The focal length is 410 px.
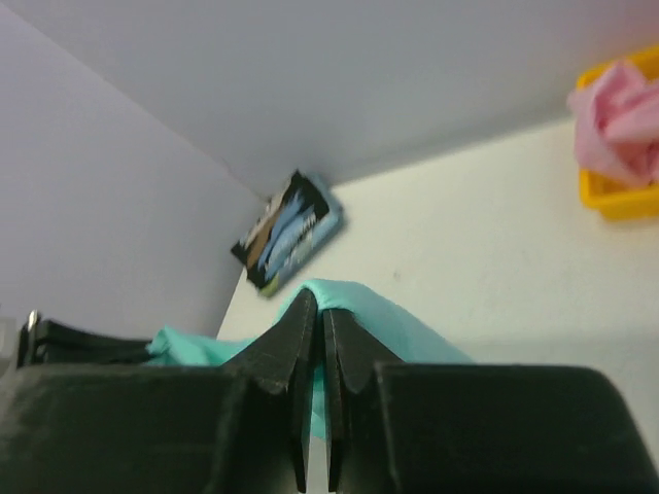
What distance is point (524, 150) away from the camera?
668 mm

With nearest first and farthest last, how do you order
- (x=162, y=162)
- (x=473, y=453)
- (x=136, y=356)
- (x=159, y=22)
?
(x=473, y=453)
(x=136, y=356)
(x=159, y=22)
(x=162, y=162)

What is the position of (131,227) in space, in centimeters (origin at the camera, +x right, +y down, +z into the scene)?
(-44.4, -4.0, 91.4)

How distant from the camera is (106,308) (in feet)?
2.810

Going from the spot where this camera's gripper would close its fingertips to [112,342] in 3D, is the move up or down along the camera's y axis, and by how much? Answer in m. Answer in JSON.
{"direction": "down", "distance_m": 0.088}

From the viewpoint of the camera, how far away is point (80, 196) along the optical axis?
2.773ft

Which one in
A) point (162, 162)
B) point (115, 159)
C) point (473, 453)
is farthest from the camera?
point (162, 162)

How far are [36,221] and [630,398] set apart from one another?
0.977 metres

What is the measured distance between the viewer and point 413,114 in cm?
76.0

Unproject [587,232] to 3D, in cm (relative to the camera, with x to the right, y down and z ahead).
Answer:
(34.5, -1.8, 53.2)

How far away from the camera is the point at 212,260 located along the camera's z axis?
1057 millimetres

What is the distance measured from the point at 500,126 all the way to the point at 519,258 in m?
0.281

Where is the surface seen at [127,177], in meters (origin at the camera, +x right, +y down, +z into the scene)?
(-0.457, -0.156, 0.920)

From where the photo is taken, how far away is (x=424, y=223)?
0.729 metres

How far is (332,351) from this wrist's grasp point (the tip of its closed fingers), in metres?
0.061

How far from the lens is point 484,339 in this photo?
1.803 ft

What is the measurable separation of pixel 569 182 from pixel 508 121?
0.183m

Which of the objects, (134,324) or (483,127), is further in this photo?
(134,324)

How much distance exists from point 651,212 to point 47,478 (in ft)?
2.028

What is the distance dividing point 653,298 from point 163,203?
3.086 ft

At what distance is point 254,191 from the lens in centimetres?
117.9

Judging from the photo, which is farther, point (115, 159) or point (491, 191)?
point (115, 159)

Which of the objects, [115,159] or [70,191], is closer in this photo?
[70,191]

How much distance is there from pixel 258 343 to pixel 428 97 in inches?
28.03

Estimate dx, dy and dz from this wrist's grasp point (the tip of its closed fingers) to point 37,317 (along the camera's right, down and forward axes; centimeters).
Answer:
(-29.4, 5.5, 26.2)

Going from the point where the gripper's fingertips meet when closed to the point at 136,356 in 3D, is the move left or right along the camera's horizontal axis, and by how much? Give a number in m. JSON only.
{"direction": "left", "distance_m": 0.209}

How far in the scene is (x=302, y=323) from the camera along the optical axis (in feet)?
0.338
